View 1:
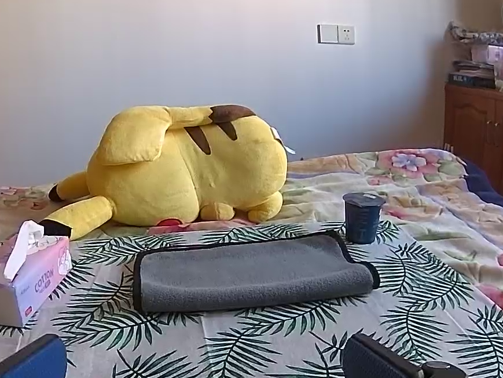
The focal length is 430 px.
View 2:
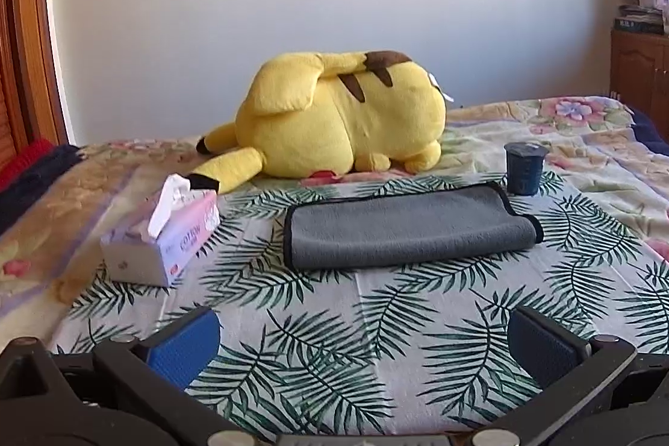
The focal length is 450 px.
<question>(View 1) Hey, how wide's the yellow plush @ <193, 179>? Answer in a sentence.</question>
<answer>Edge to edge, the yellow plush @ <193, 179> spans 20.7 centimetres.</answer>
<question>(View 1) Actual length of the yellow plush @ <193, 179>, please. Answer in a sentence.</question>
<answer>The longest visible dimension of the yellow plush @ <193, 179> is 37.0 centimetres.</answer>
